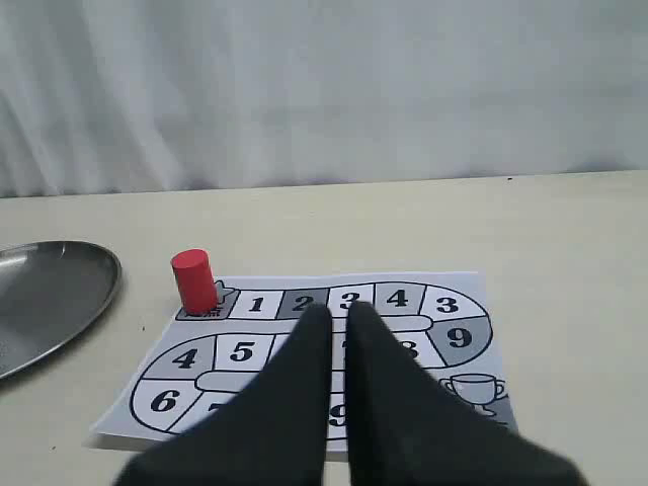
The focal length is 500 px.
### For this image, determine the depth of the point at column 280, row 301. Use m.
Maybe 0.488 m.

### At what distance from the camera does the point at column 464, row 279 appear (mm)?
Somewhere near 490 mm.

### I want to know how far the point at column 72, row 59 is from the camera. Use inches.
I'd estimate 27.1 in.

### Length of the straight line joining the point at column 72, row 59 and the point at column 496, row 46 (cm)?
approx 56.2 cm

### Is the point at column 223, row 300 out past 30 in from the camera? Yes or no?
No

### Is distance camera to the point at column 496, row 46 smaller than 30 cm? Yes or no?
No

